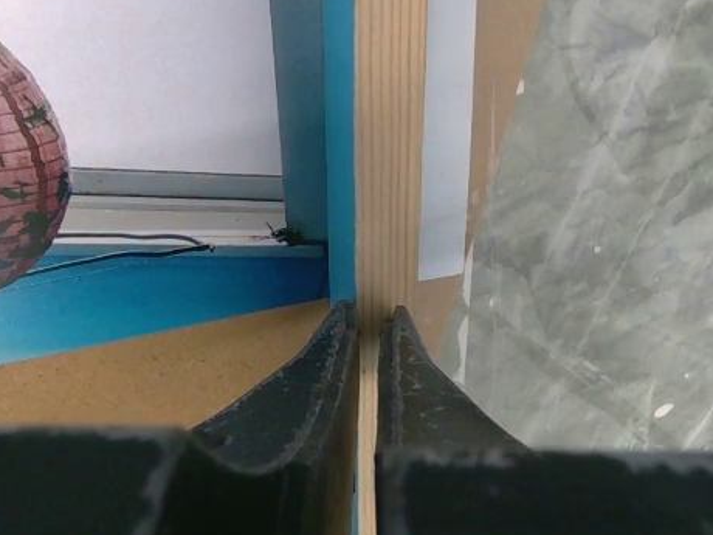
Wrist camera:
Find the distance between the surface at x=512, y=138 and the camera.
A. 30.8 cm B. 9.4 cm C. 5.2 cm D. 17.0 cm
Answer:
D
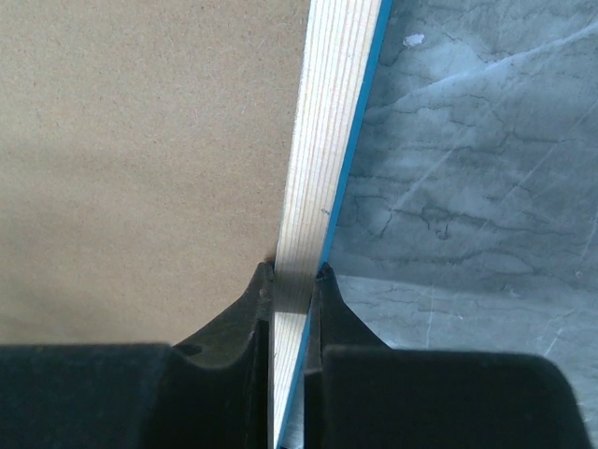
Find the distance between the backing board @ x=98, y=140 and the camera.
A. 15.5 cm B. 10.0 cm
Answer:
A
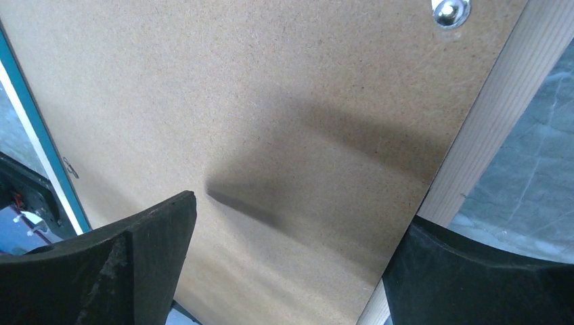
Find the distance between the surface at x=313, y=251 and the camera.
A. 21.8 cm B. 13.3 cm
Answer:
B
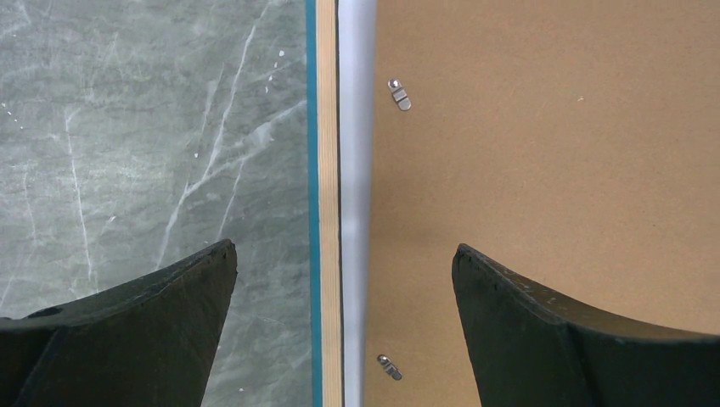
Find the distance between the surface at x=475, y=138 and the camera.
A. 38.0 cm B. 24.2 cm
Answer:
B
